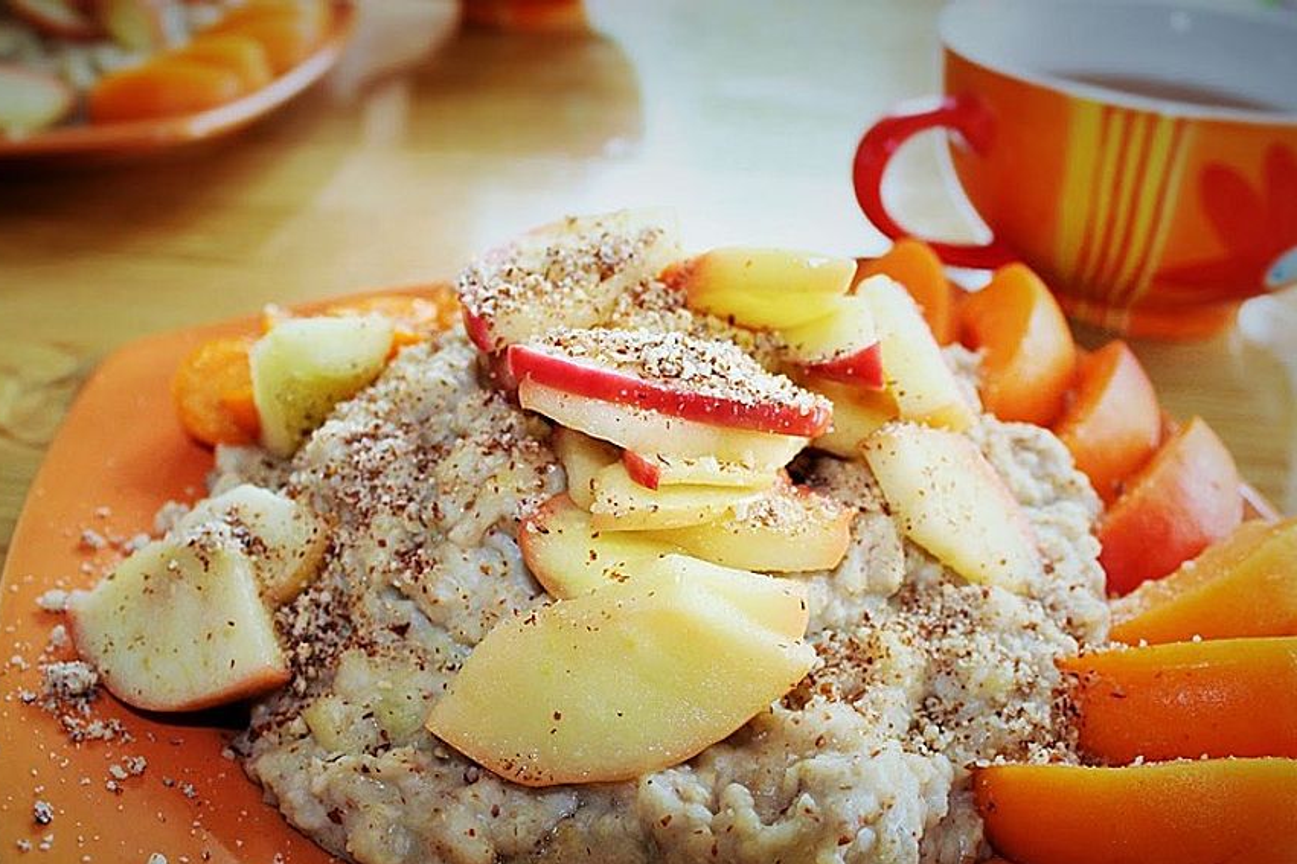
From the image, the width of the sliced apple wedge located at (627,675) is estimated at 2.5 cm.
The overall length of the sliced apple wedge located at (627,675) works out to 5.2 cm.
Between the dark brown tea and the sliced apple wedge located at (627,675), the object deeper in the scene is the dark brown tea.
